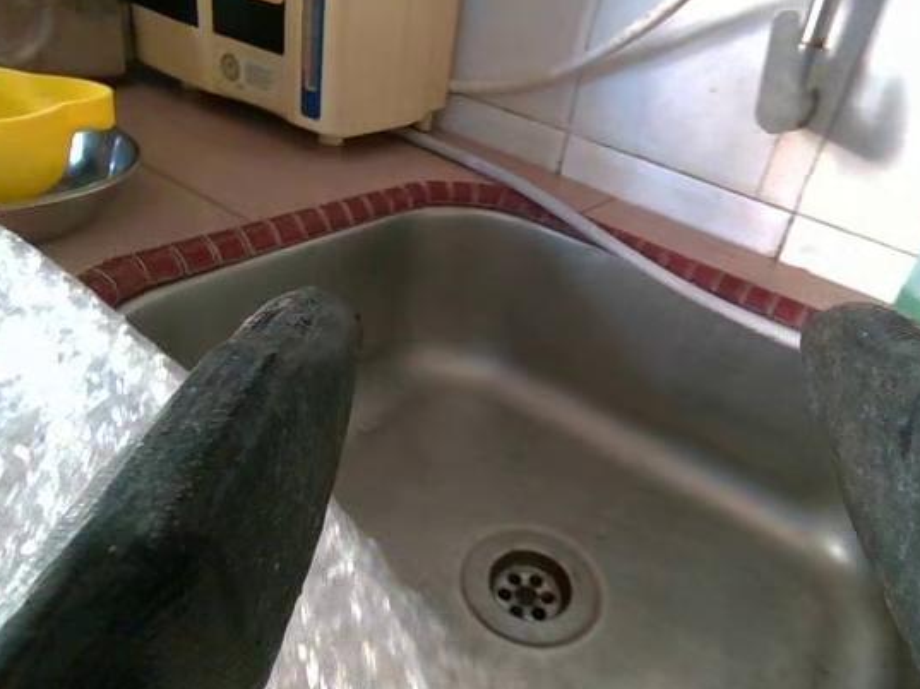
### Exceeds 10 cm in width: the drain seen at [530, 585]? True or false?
False.

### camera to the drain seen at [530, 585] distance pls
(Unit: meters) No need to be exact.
0.41

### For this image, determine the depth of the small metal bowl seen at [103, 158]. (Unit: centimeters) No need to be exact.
36

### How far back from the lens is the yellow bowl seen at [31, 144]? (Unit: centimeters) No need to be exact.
31

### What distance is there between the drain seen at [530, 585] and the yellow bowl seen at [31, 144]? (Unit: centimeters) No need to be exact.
35

